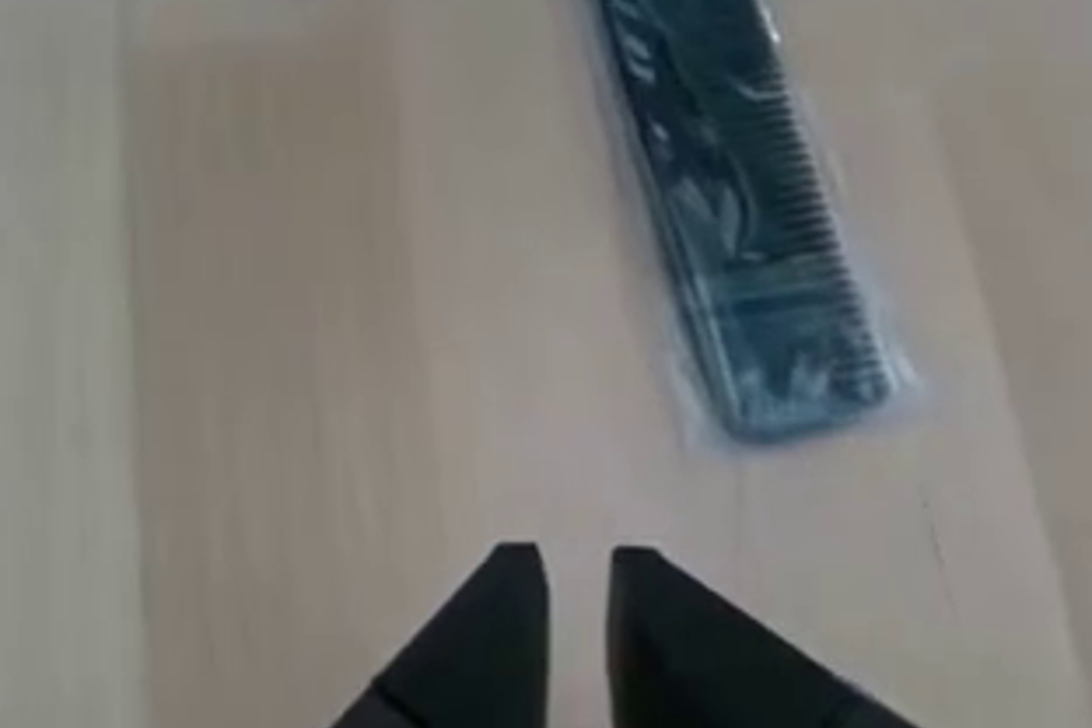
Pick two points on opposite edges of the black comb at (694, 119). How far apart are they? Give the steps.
True size: about 3.0 cm
Edge pixels: (631, 142), (785, 87)
Size in the image = sqrt((785 - 631)^2 + (142 - 87)^2) = 164 px
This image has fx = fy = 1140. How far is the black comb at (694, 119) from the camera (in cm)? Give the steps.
Distance = focal length * true size / size in the image = 1140 * 3.0 / 164 = 20.9 cm
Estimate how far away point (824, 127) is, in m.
0.197
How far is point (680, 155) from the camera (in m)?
0.195
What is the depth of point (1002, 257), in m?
0.190
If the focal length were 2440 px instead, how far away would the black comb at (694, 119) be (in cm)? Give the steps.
Distance = focal length * true size / size in the image = 2440 * 3.0 / 164 = 44.6 cm
